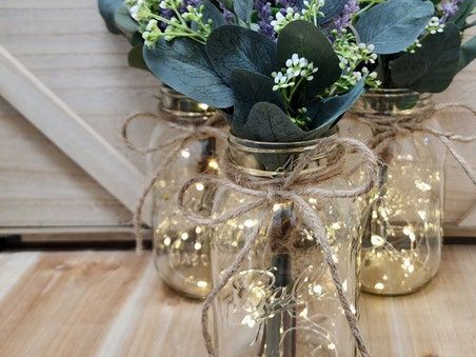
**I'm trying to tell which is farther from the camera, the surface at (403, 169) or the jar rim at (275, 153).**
surface at (403, 169)

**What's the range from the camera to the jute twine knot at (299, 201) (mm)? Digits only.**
658

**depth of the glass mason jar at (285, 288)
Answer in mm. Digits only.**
696

